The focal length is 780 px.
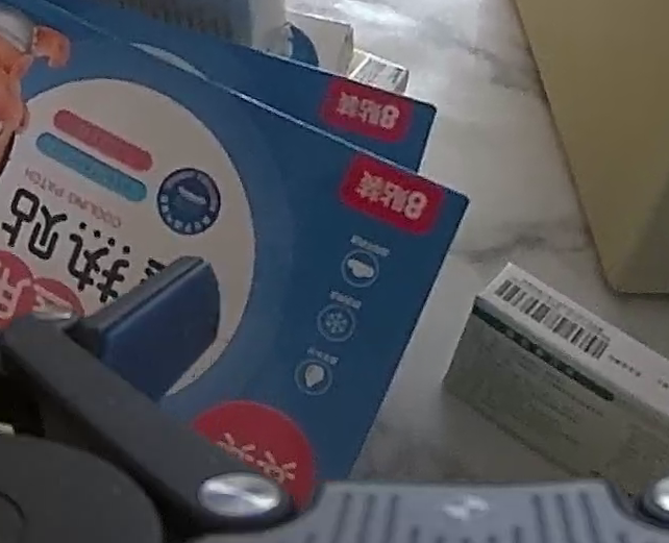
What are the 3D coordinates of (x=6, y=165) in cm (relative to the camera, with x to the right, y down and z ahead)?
(-9.4, -2.5, 20.7)

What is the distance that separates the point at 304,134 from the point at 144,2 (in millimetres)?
86

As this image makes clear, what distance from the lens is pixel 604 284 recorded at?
30.8 cm

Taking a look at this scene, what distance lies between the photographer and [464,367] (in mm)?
252

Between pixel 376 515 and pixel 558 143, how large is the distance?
329mm

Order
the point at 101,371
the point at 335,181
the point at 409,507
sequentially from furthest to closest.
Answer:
the point at 335,181
the point at 101,371
the point at 409,507

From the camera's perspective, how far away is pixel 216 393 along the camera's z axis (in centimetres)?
20.6

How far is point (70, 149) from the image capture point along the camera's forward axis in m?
0.20

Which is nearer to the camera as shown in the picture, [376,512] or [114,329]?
[376,512]

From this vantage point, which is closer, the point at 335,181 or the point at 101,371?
the point at 101,371

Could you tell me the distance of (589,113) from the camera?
0.33m

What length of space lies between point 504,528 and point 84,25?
0.19 meters

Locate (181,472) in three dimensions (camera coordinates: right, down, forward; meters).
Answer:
(-0.015, 0.020, 0.072)

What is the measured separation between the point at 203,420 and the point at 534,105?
0.25 metres

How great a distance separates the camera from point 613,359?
0.22 m

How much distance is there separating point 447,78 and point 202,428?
245 millimetres

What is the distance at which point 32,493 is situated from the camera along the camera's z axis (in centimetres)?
6.7

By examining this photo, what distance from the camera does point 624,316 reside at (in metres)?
0.30

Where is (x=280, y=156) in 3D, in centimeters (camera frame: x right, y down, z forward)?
(-1.4, -2.9, 20.1)

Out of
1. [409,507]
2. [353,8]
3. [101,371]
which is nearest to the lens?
[409,507]

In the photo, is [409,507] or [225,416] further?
[225,416]

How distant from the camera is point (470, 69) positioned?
0.39 m

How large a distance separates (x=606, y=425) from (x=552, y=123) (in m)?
0.20
